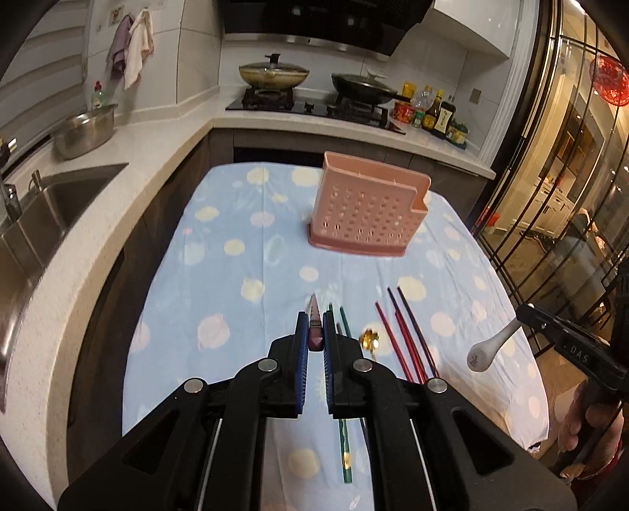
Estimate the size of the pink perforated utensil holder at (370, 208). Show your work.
True size ≈ 16.0 cm
Edge pixels: (360, 254), (380, 162)
Size in the image = sqrt((380 - 360)^2 + (254 - 162)^2) = 94 px
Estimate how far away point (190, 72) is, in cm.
64.9
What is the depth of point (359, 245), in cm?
40.9
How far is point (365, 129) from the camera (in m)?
0.826
